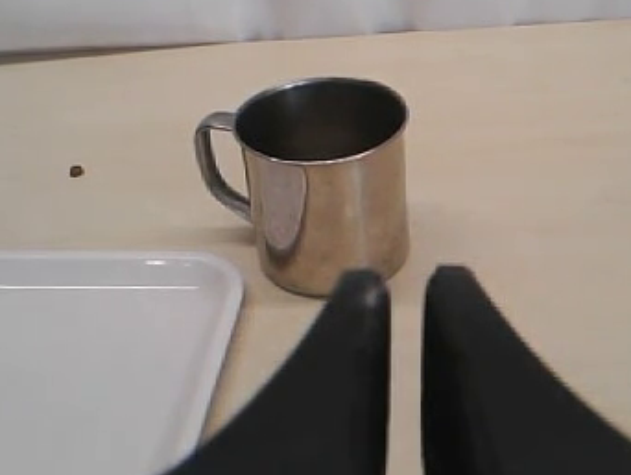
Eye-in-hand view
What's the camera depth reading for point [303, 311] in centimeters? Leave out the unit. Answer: 43.5
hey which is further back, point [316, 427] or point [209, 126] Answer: point [209, 126]
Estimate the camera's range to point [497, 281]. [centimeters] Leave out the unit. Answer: 43.8
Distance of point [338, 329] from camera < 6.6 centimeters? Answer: No
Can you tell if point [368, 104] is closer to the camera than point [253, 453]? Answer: No
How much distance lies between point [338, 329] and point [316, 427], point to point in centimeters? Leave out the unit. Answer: 2.0
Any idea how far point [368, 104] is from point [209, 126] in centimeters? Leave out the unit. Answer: 8.0
